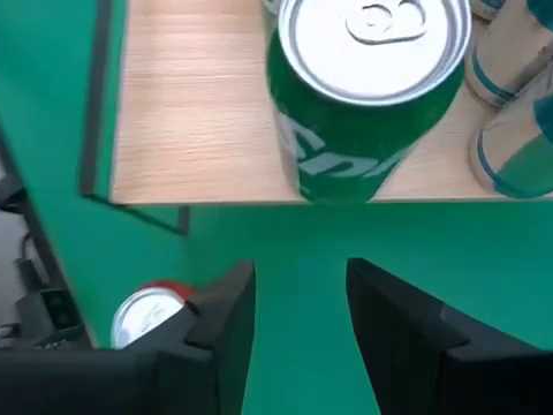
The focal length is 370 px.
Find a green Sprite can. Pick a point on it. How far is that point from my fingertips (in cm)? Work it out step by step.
Where the fingertips would meet: at (298, 272), depth ≈ 10.9 cm
Green Sprite can: at (365, 55), depth ≈ 10.9 cm
Ahead = object depth - fingertip depth = 10.9 - 10.9 = 0.0 cm
Right of the fingertips ≈ 2.0 cm
Down from the fingertips ≈ -6.4 cm
Total distance = sqrt(ahead^2 + right^2 + down^2) = sqrt(0.0^2 + 2.0^2 + (-6.4)^2) = 6.7 cm
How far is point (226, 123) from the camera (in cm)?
24.6
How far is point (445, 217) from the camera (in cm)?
36.1
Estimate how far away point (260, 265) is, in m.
0.371
